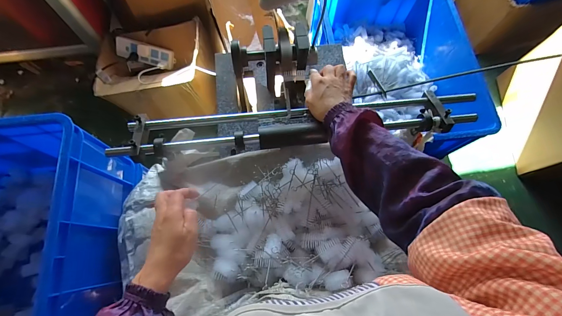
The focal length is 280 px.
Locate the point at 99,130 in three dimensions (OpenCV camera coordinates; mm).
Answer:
(-856, -130, 1300)

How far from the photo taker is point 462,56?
804 millimetres

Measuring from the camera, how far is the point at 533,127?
3.632ft

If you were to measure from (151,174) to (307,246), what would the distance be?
36.6 centimetres

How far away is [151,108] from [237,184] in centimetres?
78.2

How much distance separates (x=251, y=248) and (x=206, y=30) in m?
1.028

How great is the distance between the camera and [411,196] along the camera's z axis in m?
0.343

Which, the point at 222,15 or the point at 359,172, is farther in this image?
the point at 222,15

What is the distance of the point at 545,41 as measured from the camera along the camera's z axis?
3.366 ft

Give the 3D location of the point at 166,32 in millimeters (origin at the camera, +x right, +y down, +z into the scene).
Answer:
(-475, -522, 1142)

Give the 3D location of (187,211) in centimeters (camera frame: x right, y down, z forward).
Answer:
(-13.5, 7.8, 39.8)

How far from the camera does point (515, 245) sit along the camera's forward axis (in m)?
0.240

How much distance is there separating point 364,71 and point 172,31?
0.807 m

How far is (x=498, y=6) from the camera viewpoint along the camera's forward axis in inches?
45.39

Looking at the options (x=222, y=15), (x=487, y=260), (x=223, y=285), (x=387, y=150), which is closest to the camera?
(x=487, y=260)

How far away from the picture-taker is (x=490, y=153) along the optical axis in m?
1.323

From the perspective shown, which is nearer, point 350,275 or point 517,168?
point 350,275

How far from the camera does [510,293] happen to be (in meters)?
0.216

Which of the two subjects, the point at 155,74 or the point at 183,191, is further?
the point at 155,74

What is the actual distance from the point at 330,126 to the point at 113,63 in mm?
1153

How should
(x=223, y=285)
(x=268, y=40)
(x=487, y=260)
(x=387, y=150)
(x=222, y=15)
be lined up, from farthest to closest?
(x=222, y=15) > (x=268, y=40) > (x=223, y=285) > (x=387, y=150) > (x=487, y=260)

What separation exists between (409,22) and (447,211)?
96.9cm

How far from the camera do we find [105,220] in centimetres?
61.0
